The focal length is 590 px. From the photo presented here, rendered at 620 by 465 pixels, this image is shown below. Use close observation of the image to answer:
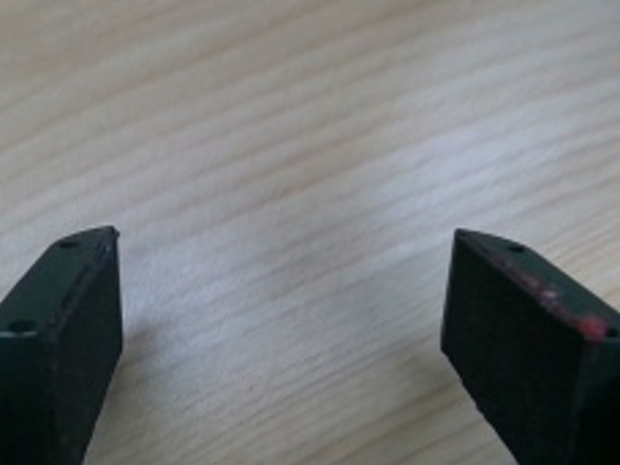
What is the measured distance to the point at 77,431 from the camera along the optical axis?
7.1 centimetres

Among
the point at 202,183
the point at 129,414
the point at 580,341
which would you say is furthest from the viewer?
the point at 202,183

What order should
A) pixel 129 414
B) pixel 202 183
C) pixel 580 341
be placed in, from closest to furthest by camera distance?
pixel 580 341
pixel 129 414
pixel 202 183

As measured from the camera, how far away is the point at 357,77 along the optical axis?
149 mm

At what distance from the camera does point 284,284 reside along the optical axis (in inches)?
4.74

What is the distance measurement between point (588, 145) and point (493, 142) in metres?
0.022

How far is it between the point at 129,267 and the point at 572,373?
0.267ft

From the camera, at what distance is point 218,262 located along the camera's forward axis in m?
0.121

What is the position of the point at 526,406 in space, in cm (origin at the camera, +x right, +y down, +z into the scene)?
(2.8, 2.3, 8.1)

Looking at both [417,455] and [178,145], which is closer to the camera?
[417,455]

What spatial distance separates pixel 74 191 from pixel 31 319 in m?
0.065

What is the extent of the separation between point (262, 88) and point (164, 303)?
59mm

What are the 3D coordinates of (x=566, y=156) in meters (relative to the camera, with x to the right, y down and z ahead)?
(0.058, -0.017, 0.144)

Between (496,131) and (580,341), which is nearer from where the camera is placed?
(580,341)

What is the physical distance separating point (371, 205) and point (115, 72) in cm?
7.0

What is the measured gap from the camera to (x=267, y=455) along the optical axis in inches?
4.11

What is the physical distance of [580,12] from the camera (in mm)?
169

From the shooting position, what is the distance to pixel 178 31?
149 mm

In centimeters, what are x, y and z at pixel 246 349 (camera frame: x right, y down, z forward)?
(-1.3, 2.3, 11.3)

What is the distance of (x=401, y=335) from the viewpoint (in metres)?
0.119

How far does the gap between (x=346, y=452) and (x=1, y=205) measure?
87mm

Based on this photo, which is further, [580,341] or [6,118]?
[6,118]

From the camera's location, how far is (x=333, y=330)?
0.385ft
